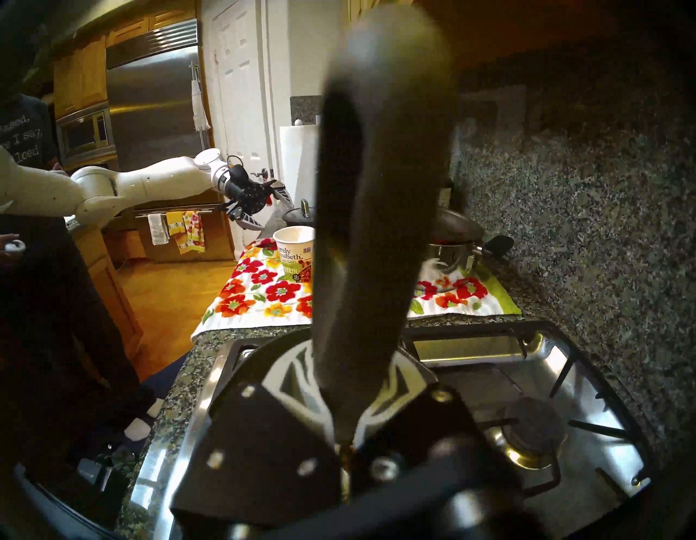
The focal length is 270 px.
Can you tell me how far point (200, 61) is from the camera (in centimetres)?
175.6

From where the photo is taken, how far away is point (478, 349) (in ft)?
1.18

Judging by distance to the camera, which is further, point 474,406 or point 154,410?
point 154,410

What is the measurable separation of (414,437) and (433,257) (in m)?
0.42

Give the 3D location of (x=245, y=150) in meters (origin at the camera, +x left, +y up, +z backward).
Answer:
(0.695, 0.830, -1.801)

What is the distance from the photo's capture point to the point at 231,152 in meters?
1.94

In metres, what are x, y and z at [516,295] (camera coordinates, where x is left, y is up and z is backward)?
(-0.333, -0.054, -0.480)

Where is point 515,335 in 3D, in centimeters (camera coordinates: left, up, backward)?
(-25.2, -9.9, -36.3)

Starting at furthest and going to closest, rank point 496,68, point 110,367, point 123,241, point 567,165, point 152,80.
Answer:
point 123,241 → point 152,80 → point 110,367 → point 496,68 → point 567,165

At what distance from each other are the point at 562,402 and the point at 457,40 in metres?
0.62

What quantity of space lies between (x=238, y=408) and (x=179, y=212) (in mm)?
2659

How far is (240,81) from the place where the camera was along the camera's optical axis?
156.3 centimetres

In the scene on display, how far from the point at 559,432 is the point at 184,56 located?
9.121 ft

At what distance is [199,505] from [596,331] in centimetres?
51.2

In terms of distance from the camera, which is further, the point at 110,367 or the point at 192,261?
the point at 192,261

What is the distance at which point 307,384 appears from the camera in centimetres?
8.0

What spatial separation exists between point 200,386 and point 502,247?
0.50 m

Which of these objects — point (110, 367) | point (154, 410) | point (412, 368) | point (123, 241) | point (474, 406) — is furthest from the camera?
point (123, 241)

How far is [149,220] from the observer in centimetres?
224.3

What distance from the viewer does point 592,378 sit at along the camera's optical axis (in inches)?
10.71

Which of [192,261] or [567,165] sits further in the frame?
[192,261]

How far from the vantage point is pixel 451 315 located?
0.43 metres

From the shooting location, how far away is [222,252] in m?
2.50
